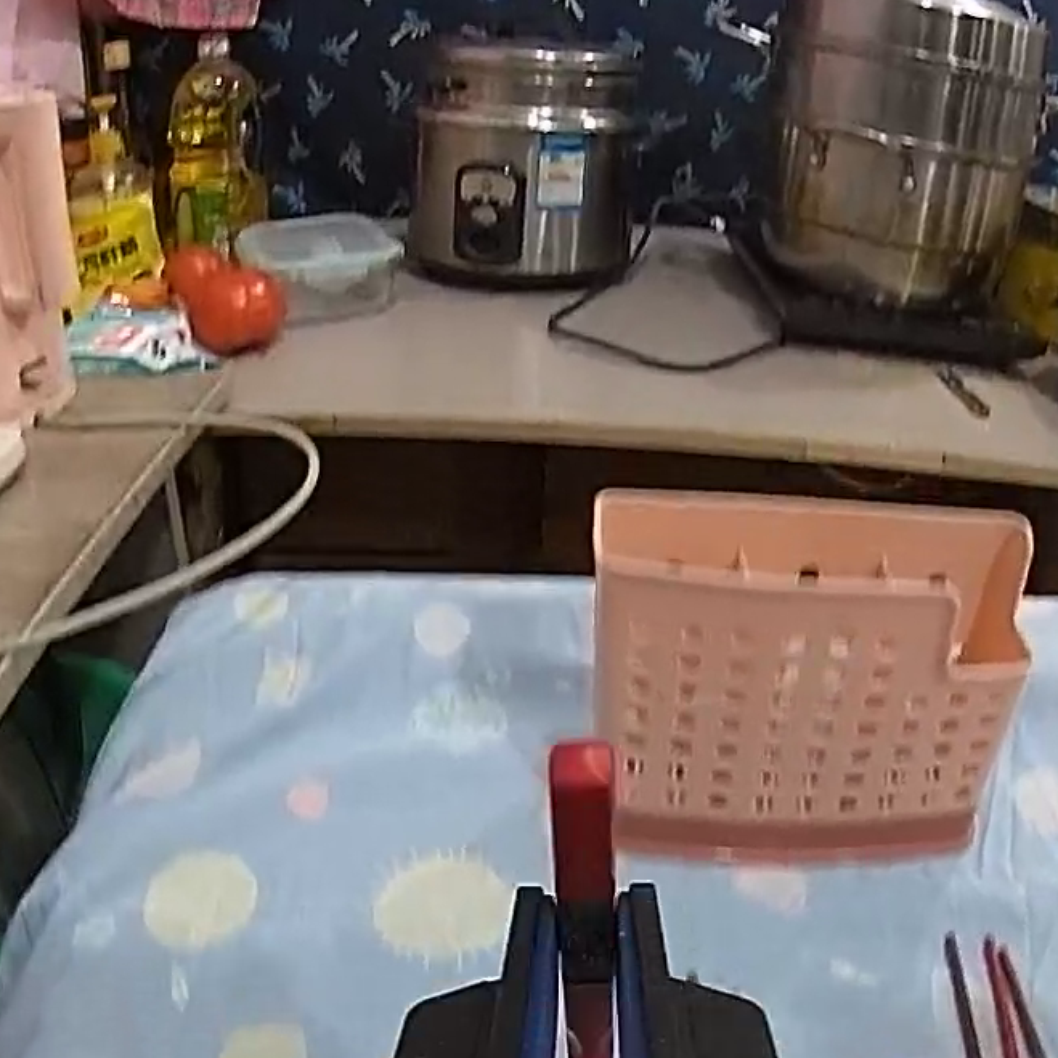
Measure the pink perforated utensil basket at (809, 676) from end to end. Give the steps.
Physical span: about 15.8 cm
Edges: (803, 859), (815, 501)
Span in the image = sqrt((815 - 803)^2 + (859 - 501)^2) = 358 px
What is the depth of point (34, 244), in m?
0.54
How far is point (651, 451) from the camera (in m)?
0.82
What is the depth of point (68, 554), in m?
0.50
